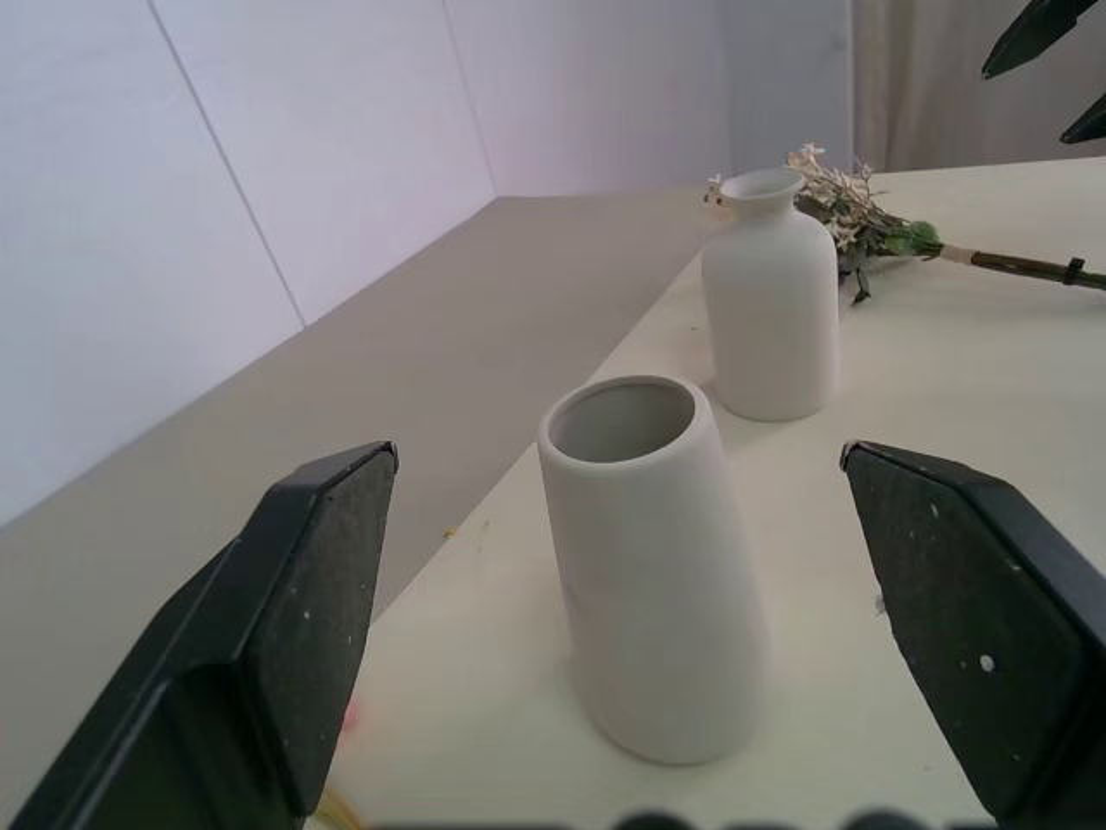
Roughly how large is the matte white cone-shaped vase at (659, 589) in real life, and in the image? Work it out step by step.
Physical span ≈ 14.8 cm
Endpoints: (625, 377), (688, 763)
Span in pixels = sqrt((688 - 625)^2 + (763 - 377)^2) = 391 px
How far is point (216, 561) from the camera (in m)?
0.067
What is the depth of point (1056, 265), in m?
0.457
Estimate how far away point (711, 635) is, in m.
0.244
